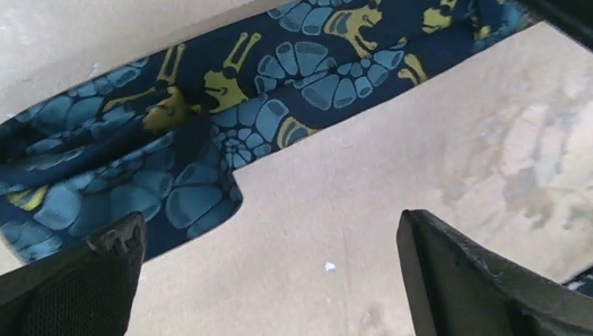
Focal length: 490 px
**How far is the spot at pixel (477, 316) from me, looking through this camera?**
around 99 millimetres

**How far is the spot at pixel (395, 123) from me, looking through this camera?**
around 245 millimetres

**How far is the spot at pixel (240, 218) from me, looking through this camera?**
around 240 millimetres

